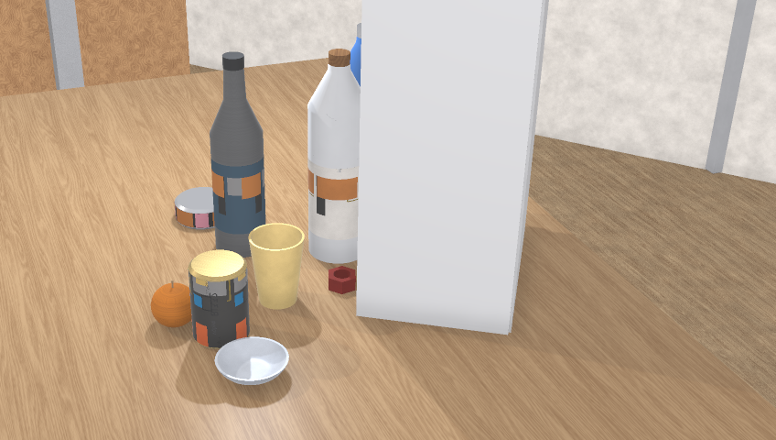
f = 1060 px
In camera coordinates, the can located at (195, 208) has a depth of 1.62 m.
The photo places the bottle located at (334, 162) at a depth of 1.48 m.
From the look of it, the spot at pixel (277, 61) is 4.32 m from the camera.
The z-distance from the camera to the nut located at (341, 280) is 1.48 m.
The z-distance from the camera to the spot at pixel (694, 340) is 1.41 m.
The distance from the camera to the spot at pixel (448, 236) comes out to 1.36 m.
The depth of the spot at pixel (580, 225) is 3.36 m.
